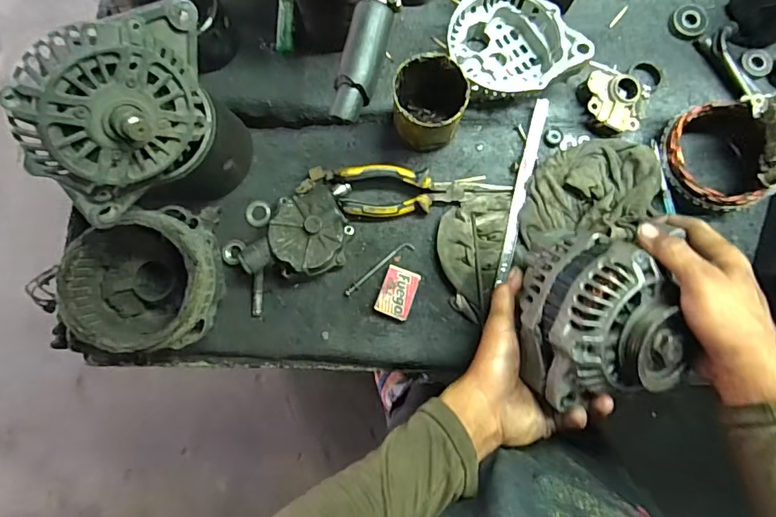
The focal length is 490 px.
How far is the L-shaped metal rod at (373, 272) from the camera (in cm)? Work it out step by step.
Edges: (343, 292), (411, 244)
True size ≈ 9.5 cm
Size in the image = √((411 - 343)² + (292 - 244)²) = 83 px
Distance = focal length · true size / size in the image = 490 · 9.5 / 83 = 56.1 cm
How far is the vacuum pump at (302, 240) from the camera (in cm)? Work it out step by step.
Edges: (241, 269), (341, 207)
True size ≈ 12.9 cm
Size in the image = √((341 - 241)² + (269 - 207)²) = 118 px
Distance = focal length · true size / size in the image = 490 · 12.9 / 118 = 53.6 cm
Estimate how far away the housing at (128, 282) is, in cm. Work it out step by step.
Edges: (55, 282), (223, 282)
True size ≈ 16.6 cm
Size in the image = 223 - 55 = 168 px
Distance = focal length · true size / size in the image = 490 · 16.6 / 168 = 48.4 cm
